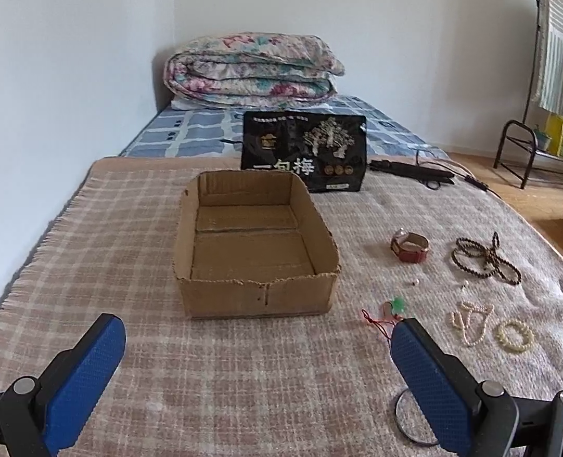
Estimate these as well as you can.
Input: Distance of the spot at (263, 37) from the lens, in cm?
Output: 113.8 centimeters
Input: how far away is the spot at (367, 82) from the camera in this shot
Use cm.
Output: 172.7 centimeters
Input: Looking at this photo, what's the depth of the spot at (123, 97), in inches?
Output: 31.7 inches
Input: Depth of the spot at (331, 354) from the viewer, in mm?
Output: 309 millimeters
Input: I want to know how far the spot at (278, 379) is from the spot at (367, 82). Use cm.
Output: 183.7 centimeters
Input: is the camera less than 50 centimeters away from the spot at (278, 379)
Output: yep
